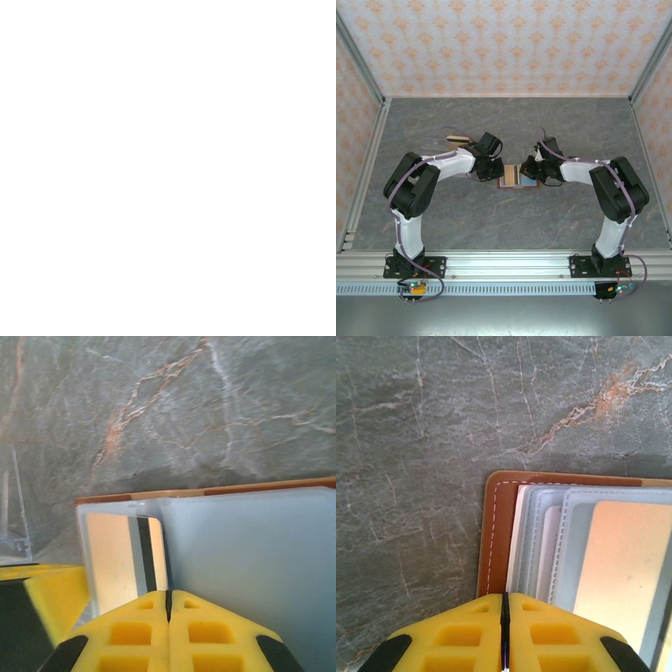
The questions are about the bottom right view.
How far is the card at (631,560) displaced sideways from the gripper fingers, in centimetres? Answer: Maybe 4.5cm right.
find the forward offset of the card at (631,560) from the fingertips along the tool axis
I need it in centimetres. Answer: Estimated 1.2cm.
